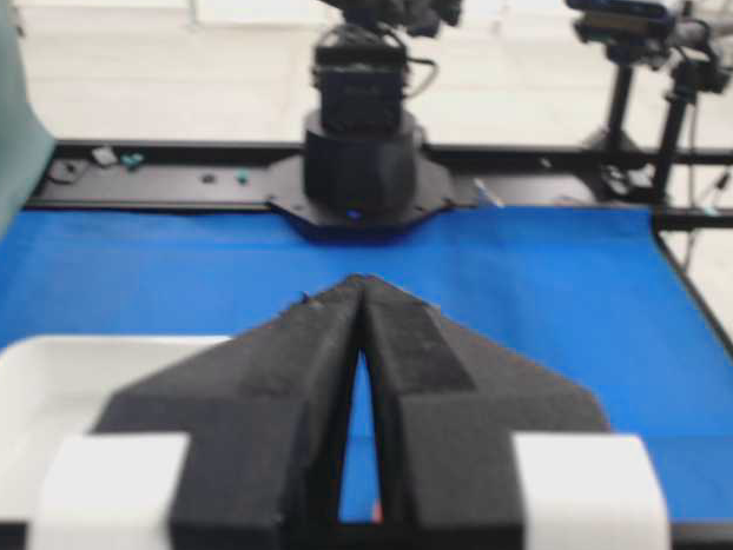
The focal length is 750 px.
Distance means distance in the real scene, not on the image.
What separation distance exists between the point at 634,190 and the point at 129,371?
1.890 ft

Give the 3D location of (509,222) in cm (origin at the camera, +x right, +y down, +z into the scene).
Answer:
(14.6, -5.4, 76.9)

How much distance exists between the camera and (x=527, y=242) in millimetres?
742

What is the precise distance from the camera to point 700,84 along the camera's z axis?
727 millimetres

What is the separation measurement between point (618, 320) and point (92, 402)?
0.424 meters

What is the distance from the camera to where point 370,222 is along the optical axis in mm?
717

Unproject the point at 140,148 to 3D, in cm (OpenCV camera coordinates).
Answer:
(-25.5, -14.3, 84.1)

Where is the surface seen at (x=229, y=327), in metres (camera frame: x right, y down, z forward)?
(-0.109, 0.042, 0.596)

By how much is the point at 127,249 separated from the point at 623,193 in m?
0.526

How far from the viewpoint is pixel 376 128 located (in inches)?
27.73

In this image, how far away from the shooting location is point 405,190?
741mm

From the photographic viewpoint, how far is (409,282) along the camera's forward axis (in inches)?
26.45

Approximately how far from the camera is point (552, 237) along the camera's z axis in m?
0.751

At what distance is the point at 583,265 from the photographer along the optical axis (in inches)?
27.97

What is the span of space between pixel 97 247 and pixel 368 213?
0.257 m

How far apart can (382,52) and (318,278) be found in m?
0.210

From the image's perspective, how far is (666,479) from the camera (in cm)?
48.7

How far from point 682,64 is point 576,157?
177 mm
